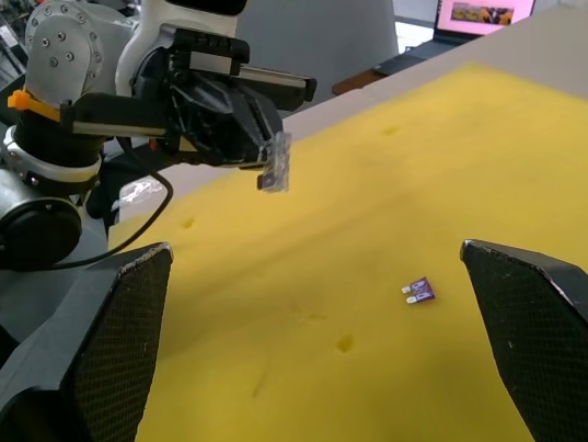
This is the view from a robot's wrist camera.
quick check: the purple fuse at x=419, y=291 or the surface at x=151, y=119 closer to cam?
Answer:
The surface at x=151, y=119.
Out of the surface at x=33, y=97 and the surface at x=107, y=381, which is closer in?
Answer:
The surface at x=107, y=381.
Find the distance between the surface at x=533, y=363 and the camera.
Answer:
78 mm.
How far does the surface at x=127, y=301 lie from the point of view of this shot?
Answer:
73 mm.
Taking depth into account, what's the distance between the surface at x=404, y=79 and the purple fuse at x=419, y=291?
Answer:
425 mm.
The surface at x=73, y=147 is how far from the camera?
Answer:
292 mm.
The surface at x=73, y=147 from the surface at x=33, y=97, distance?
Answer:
41 mm.
